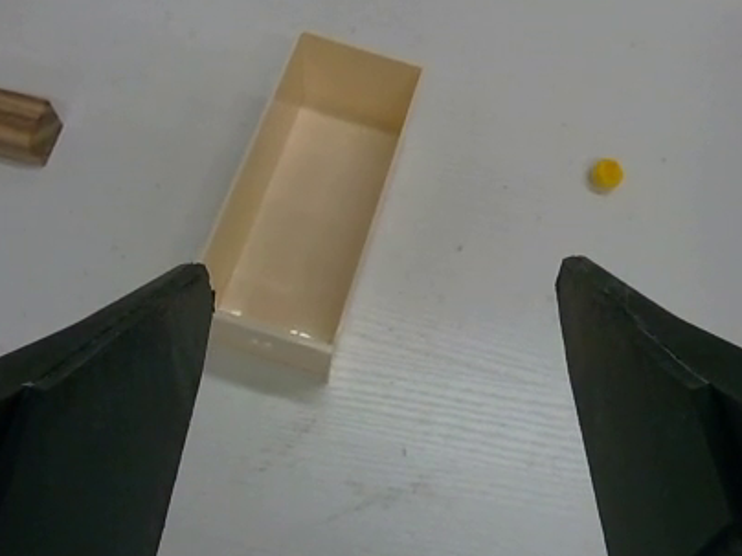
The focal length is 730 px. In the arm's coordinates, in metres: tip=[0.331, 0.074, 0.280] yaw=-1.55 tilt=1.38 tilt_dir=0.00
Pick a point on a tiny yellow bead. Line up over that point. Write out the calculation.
Tiny yellow bead: at (608, 175)
Going straight down, the gripper lands at: (339, 459)
Offset right in the picture ≈ 0.161 m
Offset up in the picture ≈ 0.169 m
Picture right, in the arm's axes = (cos(yaw), sin(yaw)) = (cos(-1.55), sin(-1.55)) = (0.021, -1.000)
Picture up, in the arm's axes = (-sin(yaw), cos(yaw)) = (1.000, 0.021)
Move = offset right · picture right + offset up · picture up = 0.161 · (0.021, -1.000) + 0.169 · (1.000, 0.021) = (0.172, -0.157) m
Goal = tip + move = (0.331, 0.074) + (0.172, -0.157) = (0.503, -0.083) m
Distance to move = √(0.172² + (-0.157)²) = 0.233 m
Lined up to begin with (within 0.02 m)? 0.233 ≥ 0.02, so no
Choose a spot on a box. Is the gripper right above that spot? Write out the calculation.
Box: at (292, 230)
Going straight down, the gripper lands at: (339, 459)
Offset right in the picture ≈ -0.032 m
Offset up in the picture ≈ 0.124 m
Picture right, in the arm's axes = (cos(yaw), sin(yaw)) = (cos(-1.55), sin(-1.55)) = (0.021, -1.000)
Picture up, in the arm's axes = (-sin(yaw), cos(yaw)) = (1.000, 0.021)
Move = offset right · picture right + offset up · picture up = -0.032 · (0.021, -1.000) + 0.124 · (1.000, 0.021) = (0.123, 0.035) m
Goal = tip + move = (0.331, 0.074) + (0.123, 0.035) = (0.454, 0.109) m
Distance to move = √(0.123² + 0.035²) = 0.128 m
Lined up (within 0.02 m)? 0.128 ≥ 0.02, so no
